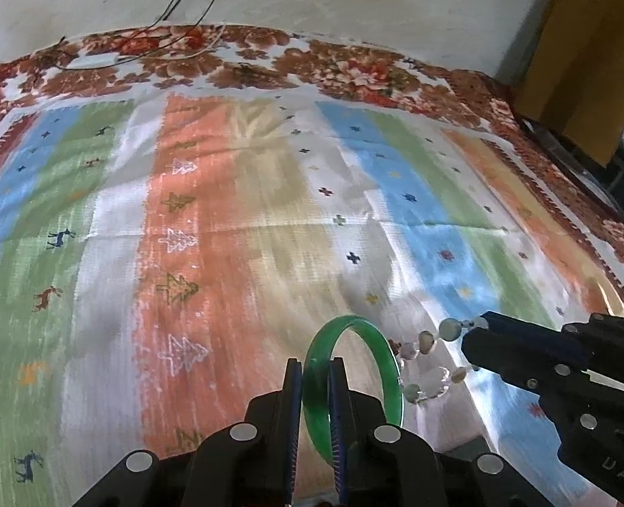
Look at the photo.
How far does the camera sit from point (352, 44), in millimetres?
Roughly 940 millimetres

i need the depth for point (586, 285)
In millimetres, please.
Roughly 483 millimetres

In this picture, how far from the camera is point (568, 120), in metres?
Roughly 0.82 metres

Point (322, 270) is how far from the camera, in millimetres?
Roughly 354 millimetres

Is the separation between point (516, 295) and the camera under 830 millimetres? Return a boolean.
True

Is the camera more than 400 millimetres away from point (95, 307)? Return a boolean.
False

